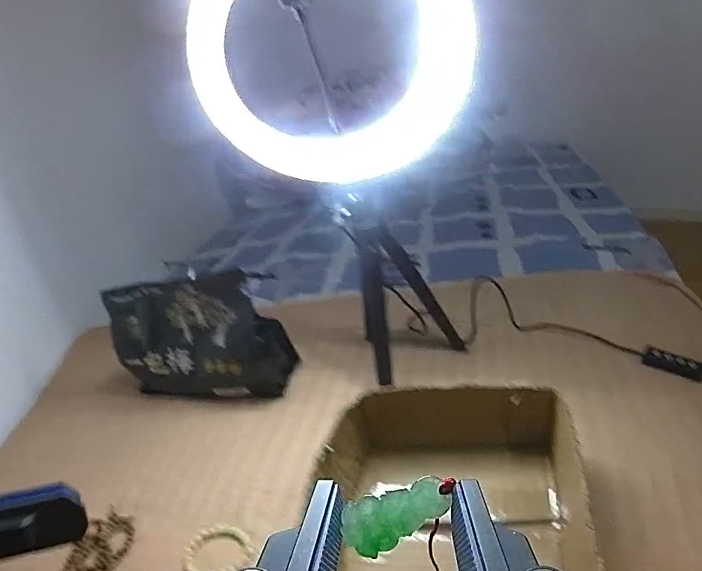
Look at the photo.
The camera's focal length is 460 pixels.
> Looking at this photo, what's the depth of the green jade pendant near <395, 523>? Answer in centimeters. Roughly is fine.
approx. 11 centimeters
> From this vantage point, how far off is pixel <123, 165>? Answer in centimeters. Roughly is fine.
approx. 90 centimeters
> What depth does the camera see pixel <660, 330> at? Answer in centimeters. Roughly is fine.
approx. 44 centimeters
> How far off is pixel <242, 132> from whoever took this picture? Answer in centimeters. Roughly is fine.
approx. 41 centimeters
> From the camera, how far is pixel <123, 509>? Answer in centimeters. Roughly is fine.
approx. 38 centimeters
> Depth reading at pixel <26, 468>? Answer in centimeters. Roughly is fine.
approx. 47 centimeters
